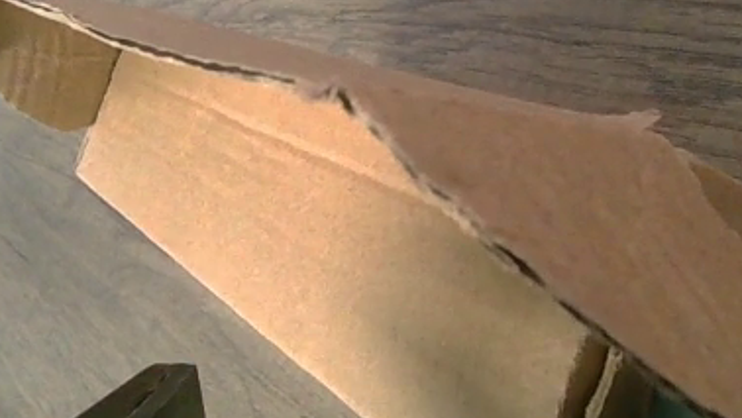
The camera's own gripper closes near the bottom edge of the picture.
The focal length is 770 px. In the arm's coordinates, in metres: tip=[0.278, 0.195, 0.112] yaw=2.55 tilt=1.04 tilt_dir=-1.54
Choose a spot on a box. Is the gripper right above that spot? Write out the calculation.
Box: at (411, 289)
Going straight down, the gripper lands at: (460, 409)
Error right in the image ≈ -0.008 m
Error up in the image ≈ 0.016 m
Image right, in the arm's axes = (cos(yaw), sin(yaw)) = (cos(2.55), sin(2.55)) = (-0.830, 0.558)
Image up, in the arm's axes = (-sin(yaw), cos(yaw)) = (-0.558, -0.830)
Move = error right × image right + error up × image up = -0.008 × (-0.830, 0.558) + 0.016 × (-0.558, -0.830) = (-0.002, -0.018) m
Target = tip + move = (0.278, 0.195) + (-0.002, -0.018) = (0.276, 0.177) m
Distance to move = √((-0.002)² + (-0.018)²) = 0.018 m
Lined up (within 0.02 m)? 0.018 < 0.02, so yes
